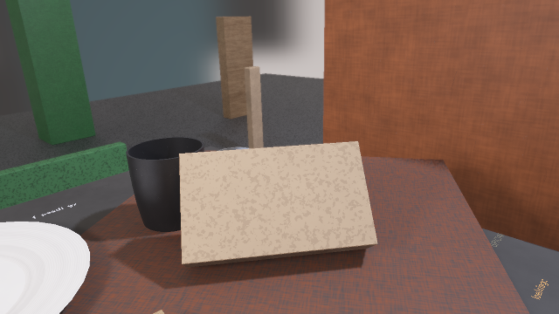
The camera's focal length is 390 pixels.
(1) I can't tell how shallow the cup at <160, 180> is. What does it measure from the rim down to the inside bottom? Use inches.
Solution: 3
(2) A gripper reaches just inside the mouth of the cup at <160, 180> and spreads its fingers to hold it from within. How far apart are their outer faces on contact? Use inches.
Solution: 3
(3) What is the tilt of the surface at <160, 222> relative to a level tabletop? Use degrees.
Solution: 82
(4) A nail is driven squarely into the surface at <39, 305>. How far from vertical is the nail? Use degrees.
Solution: 9
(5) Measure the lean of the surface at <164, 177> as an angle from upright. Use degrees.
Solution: 1
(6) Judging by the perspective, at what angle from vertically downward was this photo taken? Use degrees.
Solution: 71
